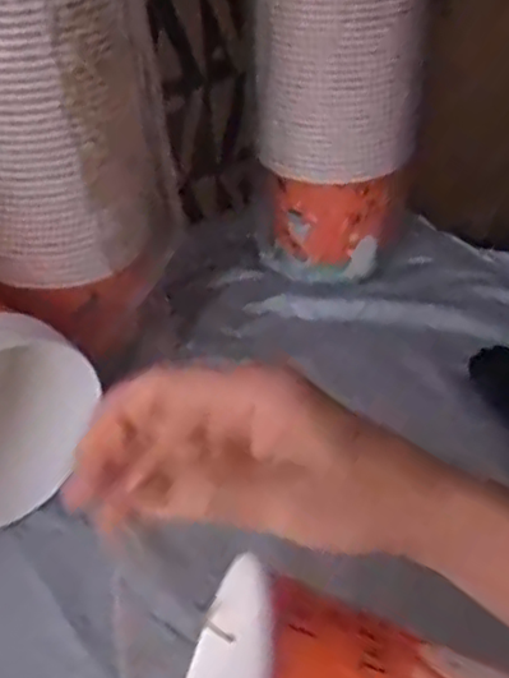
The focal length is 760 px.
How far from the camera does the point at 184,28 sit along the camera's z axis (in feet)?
2.432

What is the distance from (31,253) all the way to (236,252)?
0.326 metres

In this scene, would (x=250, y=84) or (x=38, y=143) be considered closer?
(x=38, y=143)

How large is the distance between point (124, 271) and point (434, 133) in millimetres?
767

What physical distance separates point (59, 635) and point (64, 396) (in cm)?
17.4

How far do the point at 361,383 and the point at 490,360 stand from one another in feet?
0.414

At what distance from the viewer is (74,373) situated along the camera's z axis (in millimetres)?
597

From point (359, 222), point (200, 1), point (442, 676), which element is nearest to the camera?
point (442, 676)

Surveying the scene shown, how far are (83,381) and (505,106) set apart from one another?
0.751 metres

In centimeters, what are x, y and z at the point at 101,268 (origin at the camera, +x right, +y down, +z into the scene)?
(-13.0, -6.0, 64.6)

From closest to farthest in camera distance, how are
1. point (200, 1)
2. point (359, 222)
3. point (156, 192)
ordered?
point (156, 192), point (200, 1), point (359, 222)

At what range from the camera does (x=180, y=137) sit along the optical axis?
79.7 centimetres

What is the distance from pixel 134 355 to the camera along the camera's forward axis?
71.8cm

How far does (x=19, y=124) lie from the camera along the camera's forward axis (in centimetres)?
53.4

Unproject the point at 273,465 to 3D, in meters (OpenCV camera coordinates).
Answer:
(0.007, 0.050, 0.306)

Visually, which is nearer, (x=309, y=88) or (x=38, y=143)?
(x=38, y=143)

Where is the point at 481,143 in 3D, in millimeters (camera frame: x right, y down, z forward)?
(366, -315, 1218)

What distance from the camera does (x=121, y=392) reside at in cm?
31.9

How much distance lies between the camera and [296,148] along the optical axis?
0.820 meters

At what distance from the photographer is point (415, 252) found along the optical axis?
90.1cm

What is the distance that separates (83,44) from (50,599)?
0.401m

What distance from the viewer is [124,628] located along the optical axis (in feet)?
1.881

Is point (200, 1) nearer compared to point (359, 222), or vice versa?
point (200, 1)
